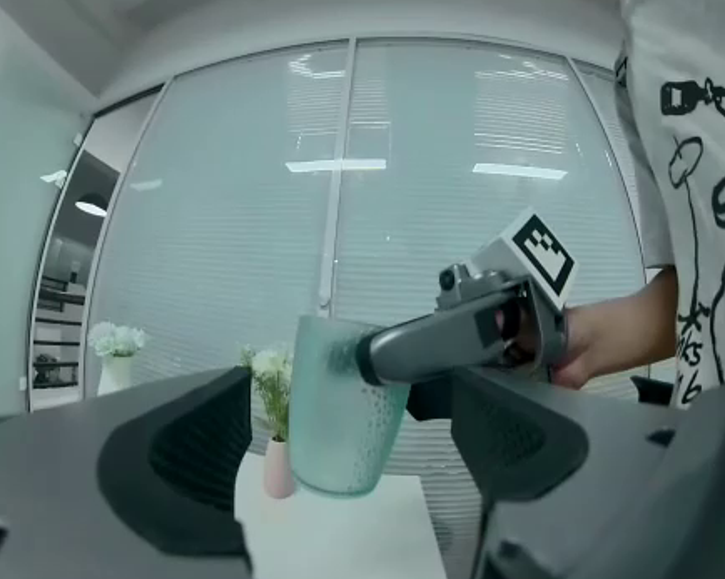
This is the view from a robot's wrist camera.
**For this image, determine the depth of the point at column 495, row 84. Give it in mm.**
751 millimeters

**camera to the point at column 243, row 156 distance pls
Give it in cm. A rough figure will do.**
81 centimeters

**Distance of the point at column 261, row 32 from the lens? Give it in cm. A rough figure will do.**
89 centimeters

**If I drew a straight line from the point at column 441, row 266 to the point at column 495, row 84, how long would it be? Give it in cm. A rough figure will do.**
81 centimeters

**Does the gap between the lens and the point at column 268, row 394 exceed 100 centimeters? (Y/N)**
N

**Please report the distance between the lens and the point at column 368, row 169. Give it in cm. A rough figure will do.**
75 centimeters

